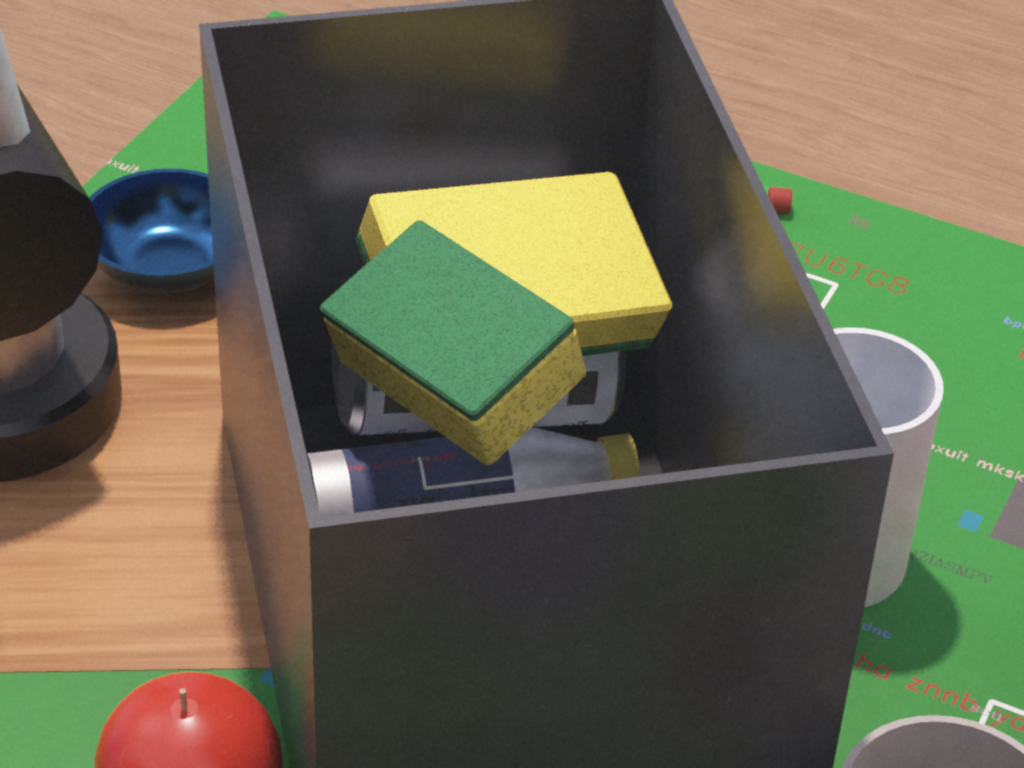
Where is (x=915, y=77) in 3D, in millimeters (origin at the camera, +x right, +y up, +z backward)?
(506, 384, -3003)

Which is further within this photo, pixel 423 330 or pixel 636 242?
pixel 636 242

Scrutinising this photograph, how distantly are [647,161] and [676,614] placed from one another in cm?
29.5

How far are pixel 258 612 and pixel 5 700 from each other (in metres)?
0.115

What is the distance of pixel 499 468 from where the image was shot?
1051 millimetres

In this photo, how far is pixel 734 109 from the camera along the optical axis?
293.7 centimetres

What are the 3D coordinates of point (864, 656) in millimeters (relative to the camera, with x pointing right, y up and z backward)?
(153, -118, -1039)

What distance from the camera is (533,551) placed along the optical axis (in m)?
0.806

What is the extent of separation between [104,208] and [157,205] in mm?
30

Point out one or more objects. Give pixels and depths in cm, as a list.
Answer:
- bowl (156, 230): 123.6 cm

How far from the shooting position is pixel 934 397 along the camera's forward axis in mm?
1010

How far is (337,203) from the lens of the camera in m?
1.065

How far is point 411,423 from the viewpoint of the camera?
1.050 metres

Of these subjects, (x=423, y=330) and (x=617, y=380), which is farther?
(x=617, y=380)

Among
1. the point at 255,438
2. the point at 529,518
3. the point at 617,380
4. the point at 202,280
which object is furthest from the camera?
the point at 202,280

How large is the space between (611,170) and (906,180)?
71.24 inches

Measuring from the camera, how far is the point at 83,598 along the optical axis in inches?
41.26

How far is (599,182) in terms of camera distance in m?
1.018
